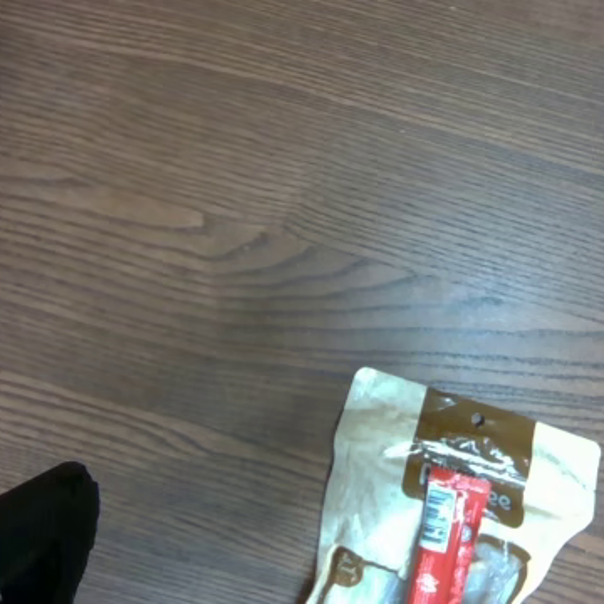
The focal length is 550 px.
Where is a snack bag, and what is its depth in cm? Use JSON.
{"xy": [413, 428], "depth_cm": 31.8}
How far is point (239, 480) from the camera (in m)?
0.33
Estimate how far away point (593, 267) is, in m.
0.34
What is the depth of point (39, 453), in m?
0.33
